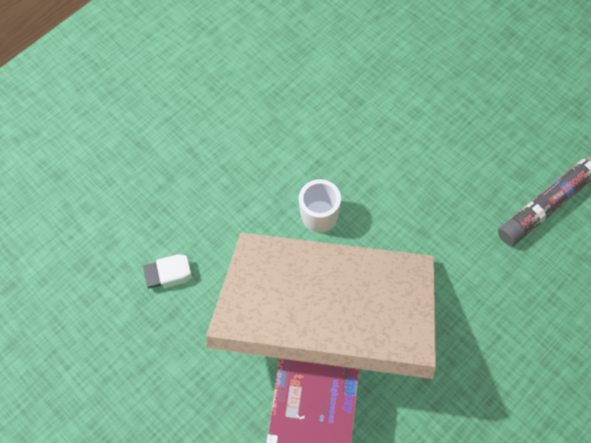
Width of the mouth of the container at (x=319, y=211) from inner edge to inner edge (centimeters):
2.7
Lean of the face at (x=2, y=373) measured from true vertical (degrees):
90
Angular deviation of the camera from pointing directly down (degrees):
24
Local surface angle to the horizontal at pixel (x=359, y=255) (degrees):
30
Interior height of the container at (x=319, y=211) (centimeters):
3.1
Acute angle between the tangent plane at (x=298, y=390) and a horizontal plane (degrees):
0
